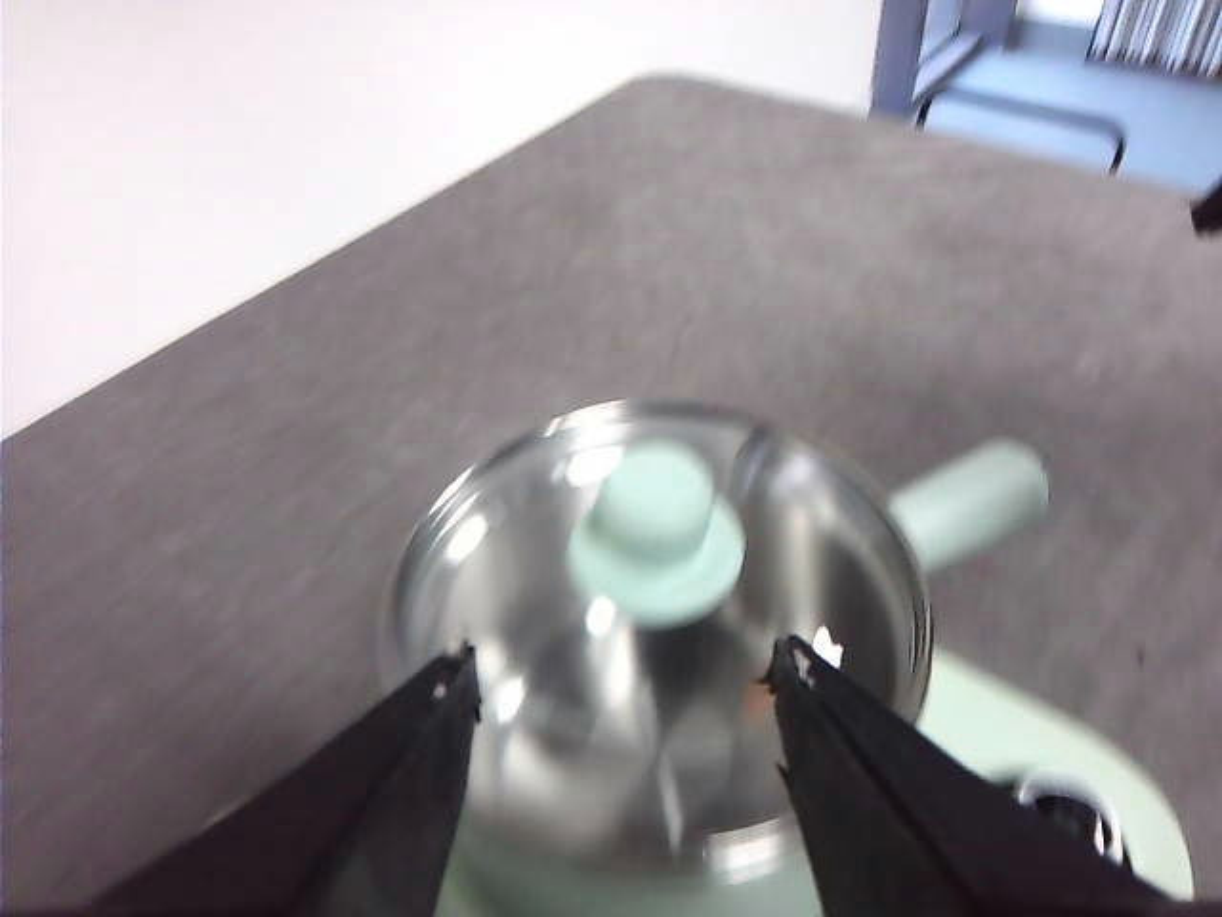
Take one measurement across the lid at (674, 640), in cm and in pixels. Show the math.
Actual size ≈ 15.6 cm
Edges: (395, 582), (922, 692)
Size in the image = sqrt((922 - 395)^2 + (692 - 582)^2) = 538 px
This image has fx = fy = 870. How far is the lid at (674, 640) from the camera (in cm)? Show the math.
Distance from the camera = focal length * actual size / size in the image = 870 * 15.6 / 538 = 25.2 cm
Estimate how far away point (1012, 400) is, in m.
0.54
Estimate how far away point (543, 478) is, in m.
0.31
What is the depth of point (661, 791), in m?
0.25
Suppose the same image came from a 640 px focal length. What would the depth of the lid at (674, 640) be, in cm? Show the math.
Distance from the camera = focal length * actual size / size in the image = 640 * 15.6 / 538 = 18.6 cm
